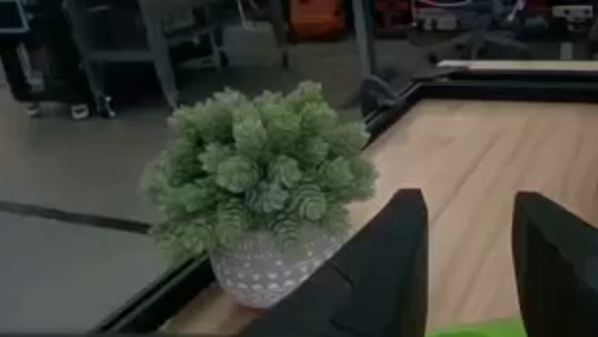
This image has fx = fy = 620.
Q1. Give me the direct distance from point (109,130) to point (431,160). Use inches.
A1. approx 140.0 inches

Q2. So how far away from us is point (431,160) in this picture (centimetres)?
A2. 60.9 centimetres from the camera.

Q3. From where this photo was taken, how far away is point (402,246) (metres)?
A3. It's about 0.081 metres away.

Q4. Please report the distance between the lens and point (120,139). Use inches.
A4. About 147.9 inches.

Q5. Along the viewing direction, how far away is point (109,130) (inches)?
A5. Roughly 155.1 inches.

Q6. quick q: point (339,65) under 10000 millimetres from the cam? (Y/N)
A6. Y.

